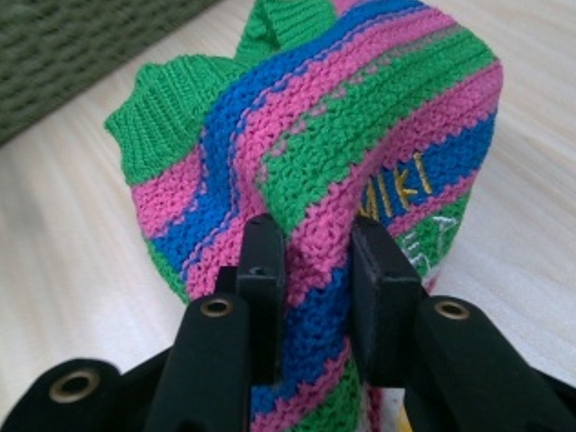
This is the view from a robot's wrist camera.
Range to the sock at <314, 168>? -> 9 centimetres
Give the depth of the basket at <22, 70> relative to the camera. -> 27 centimetres
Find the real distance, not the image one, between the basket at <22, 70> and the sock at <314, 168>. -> 28 centimetres
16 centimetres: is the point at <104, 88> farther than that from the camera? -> yep
